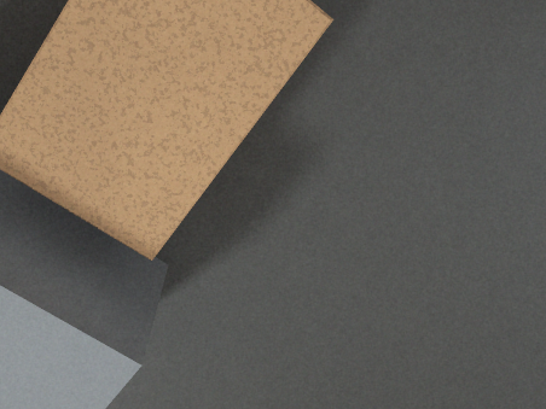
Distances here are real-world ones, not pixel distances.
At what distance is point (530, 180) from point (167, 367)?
0.186m

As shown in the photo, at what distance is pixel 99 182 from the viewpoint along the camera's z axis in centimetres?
19.3

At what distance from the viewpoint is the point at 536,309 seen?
10.84 inches

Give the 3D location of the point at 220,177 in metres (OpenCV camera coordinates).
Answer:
(-0.022, -0.011, 0.245)

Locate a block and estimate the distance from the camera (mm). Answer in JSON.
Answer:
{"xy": [15, 288], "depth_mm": 183}

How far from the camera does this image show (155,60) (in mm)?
179

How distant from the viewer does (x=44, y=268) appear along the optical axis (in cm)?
20.1

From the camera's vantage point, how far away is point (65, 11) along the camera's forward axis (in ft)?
0.568

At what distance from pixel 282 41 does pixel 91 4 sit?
0.184ft

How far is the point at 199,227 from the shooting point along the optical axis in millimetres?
253

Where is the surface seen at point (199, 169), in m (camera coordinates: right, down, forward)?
(-0.024, -0.011, 0.193)

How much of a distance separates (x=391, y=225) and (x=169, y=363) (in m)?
0.123

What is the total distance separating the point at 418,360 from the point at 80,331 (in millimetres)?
168

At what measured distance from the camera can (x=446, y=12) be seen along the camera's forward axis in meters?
0.223

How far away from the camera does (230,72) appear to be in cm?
18.1

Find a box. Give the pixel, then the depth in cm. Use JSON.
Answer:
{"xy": [152, 80], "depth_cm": 18.1}
